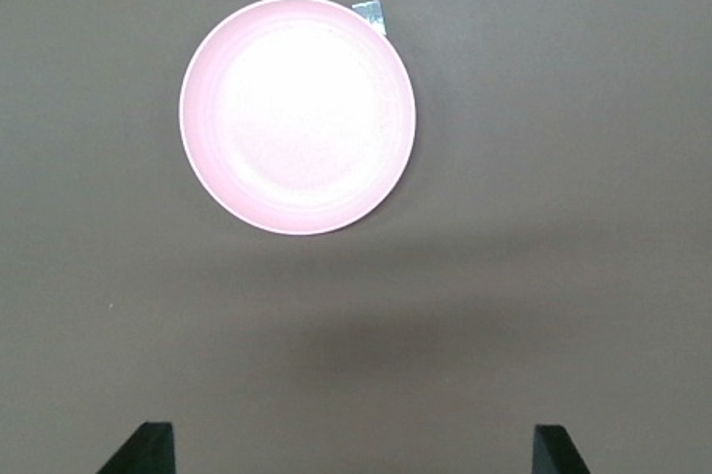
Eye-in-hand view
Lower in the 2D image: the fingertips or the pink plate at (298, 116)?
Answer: The fingertips are lower in the 2D image.
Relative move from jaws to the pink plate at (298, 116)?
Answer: It needs 7.3 cm left, 11.0 cm up and 36.9 cm forward.
